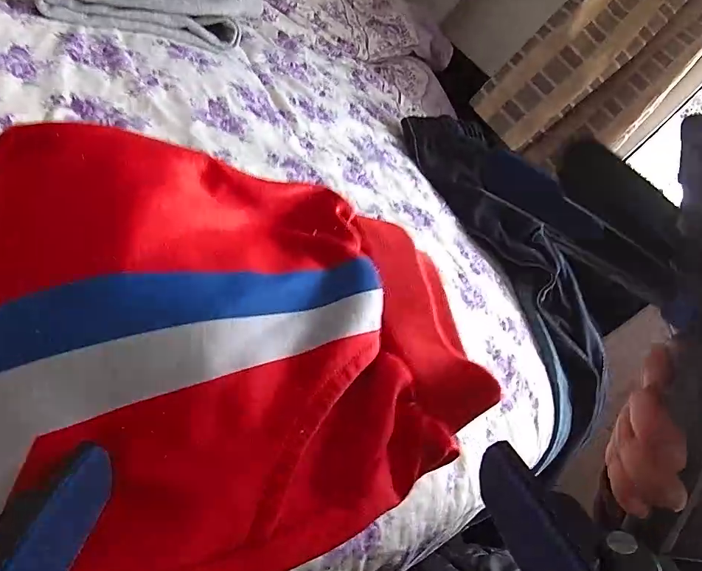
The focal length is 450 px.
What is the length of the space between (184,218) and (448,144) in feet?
1.728

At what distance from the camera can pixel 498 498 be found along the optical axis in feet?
0.329

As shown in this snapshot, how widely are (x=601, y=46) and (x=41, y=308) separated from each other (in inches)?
38.33

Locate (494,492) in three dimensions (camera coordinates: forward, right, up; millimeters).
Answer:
(103, 38, -51)

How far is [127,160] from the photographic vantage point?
0.146m

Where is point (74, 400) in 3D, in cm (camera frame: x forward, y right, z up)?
(10.4, -7.5, -3.1)

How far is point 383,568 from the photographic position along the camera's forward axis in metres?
0.202

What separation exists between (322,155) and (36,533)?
389mm

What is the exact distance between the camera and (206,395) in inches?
5.13

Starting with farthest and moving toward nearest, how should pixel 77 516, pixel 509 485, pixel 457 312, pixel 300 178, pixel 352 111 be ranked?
1. pixel 352 111
2. pixel 457 312
3. pixel 300 178
4. pixel 509 485
5. pixel 77 516

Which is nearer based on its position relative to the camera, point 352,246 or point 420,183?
point 352,246

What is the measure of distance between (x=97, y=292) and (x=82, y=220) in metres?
0.027

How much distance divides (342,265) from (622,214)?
0.119 m

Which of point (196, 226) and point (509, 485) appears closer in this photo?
point (509, 485)

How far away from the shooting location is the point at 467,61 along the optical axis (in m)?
1.012

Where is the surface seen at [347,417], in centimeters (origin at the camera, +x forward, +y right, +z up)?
(16.6, -0.1, -5.0)

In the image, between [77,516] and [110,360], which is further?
[110,360]

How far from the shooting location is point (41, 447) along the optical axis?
92 mm

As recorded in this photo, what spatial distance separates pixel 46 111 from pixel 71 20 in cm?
15.0

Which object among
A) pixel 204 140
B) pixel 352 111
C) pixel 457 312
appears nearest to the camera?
pixel 204 140

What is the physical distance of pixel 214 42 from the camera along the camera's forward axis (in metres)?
0.397

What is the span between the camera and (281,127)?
0.384 metres

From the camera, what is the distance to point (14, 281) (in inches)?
4.32
